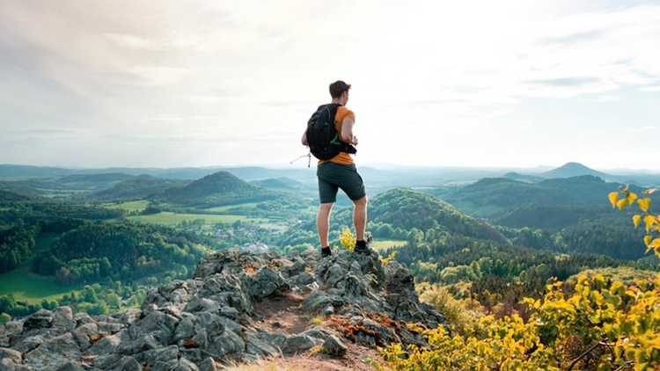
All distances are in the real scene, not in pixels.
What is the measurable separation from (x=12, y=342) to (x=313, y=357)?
5318 millimetres

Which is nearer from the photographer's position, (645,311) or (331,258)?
(645,311)

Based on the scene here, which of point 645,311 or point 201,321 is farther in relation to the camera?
point 201,321

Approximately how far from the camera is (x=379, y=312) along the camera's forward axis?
9.89 m

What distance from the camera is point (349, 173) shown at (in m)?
9.69

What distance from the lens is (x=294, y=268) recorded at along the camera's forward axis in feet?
37.3

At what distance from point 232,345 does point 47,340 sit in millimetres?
3225

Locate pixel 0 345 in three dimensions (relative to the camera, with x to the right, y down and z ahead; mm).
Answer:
(-5687, 2771, 6359)

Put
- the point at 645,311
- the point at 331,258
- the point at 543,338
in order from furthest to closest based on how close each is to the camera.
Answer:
1. the point at 331,258
2. the point at 543,338
3. the point at 645,311

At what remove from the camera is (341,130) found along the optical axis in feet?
30.5

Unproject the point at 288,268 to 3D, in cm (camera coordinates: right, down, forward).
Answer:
(-130, 258, 1145)

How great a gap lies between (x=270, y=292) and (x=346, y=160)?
12.8 ft

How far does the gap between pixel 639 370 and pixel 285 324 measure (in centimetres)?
671

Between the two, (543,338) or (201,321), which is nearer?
(543,338)

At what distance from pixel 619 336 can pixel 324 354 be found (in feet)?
15.0

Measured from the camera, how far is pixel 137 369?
222 inches

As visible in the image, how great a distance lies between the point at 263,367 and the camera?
5.31 m

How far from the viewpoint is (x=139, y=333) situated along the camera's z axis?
266 inches

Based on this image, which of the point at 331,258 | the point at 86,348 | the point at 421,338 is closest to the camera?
the point at 86,348

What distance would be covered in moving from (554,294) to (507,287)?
251ft

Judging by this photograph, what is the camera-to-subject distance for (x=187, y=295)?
28.5 feet

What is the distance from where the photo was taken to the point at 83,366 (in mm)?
5750

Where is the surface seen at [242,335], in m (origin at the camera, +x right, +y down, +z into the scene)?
(-1.65, 2.83, 6.96)
